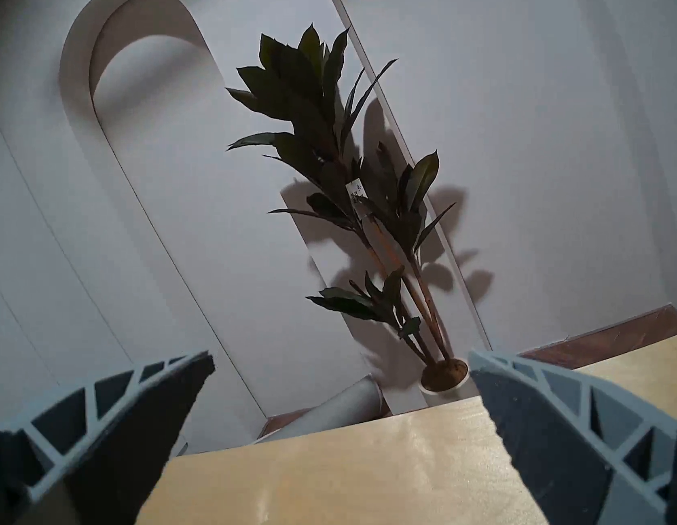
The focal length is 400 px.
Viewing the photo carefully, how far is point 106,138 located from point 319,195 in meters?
1.21

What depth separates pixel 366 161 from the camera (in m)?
1.38

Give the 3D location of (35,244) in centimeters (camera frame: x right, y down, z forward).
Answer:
(-144.4, -7.9, 172.8)

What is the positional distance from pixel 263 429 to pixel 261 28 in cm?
197.5

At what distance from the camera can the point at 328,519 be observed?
1.546 feet

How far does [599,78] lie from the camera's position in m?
1.27

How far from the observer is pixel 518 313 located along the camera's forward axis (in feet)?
5.48

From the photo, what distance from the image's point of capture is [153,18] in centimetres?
156.3

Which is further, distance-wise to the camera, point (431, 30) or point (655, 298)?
point (655, 298)

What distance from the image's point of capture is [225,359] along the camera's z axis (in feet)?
6.92

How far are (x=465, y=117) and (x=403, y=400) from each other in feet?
4.00

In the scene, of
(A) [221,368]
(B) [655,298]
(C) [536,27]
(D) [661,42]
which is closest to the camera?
(D) [661,42]

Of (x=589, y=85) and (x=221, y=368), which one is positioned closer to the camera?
(x=589, y=85)

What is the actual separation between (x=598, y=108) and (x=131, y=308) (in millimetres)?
2226

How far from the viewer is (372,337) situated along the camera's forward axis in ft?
5.48

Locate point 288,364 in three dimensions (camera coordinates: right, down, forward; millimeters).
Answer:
(-263, 535, 2056)

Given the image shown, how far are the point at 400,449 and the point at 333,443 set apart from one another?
12.0 cm

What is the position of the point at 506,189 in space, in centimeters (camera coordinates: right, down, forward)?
(66.0, -28.4, 150.0)

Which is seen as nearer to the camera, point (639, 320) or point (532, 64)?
point (532, 64)

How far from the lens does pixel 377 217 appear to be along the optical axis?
1.33m

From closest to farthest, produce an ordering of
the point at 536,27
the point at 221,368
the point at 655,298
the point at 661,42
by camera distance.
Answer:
1. the point at 661,42
2. the point at 536,27
3. the point at 655,298
4. the point at 221,368

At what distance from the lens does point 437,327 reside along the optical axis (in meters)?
1.47

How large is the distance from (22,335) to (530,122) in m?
2.25
